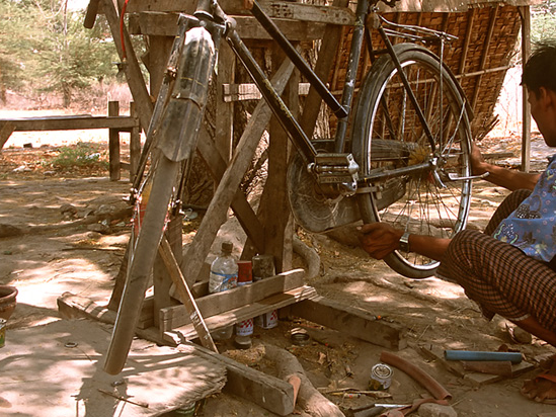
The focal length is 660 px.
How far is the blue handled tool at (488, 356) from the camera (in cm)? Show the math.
Opposite edges: (443, 354), (523, 358)
True size across the line of sight ≈ 37.1 cm
Size in the image = √((523 - 443)² + (358 - 354)²) = 80 px
Distance from the camera = focal length · true size / size in the image = 660 · 37.1 / 80 = 306.1 cm
